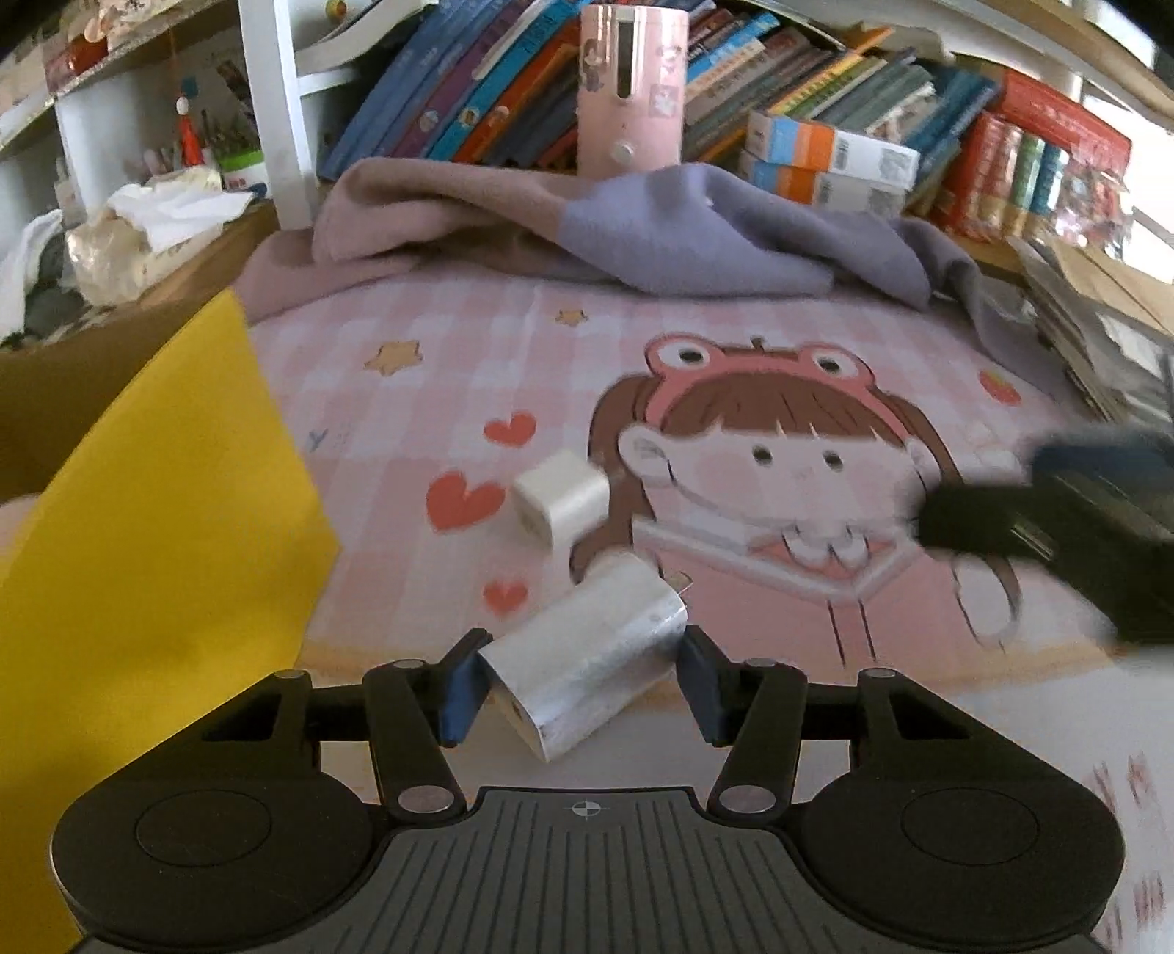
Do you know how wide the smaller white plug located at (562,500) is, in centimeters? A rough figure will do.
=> About 3 cm.
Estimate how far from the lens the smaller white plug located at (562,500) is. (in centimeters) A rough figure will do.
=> About 19 cm.
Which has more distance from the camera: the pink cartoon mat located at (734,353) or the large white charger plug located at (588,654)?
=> The pink cartoon mat.
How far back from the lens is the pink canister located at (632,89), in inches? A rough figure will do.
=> About 12 in.
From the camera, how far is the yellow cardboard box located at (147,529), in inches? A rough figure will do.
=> About 4 in.
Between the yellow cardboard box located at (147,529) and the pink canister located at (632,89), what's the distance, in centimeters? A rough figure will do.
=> About 39 cm.
